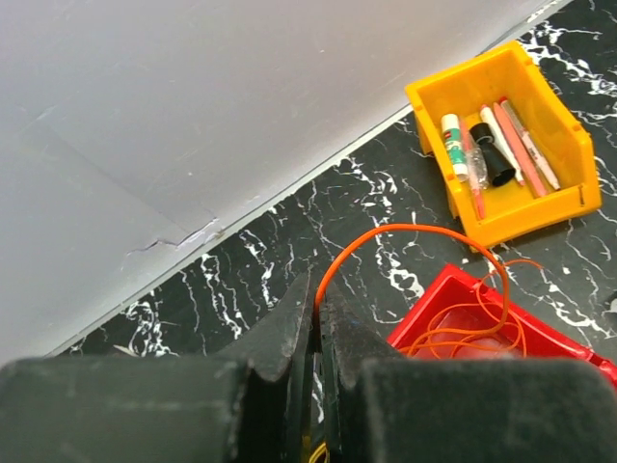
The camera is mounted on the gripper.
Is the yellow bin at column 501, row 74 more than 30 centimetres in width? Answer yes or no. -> No
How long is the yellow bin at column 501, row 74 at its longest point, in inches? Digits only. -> 7.2
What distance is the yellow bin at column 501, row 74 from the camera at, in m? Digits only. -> 0.436
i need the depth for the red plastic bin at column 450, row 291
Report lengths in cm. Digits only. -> 35.0
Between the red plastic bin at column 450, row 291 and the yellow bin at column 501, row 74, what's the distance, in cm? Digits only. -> 24.6
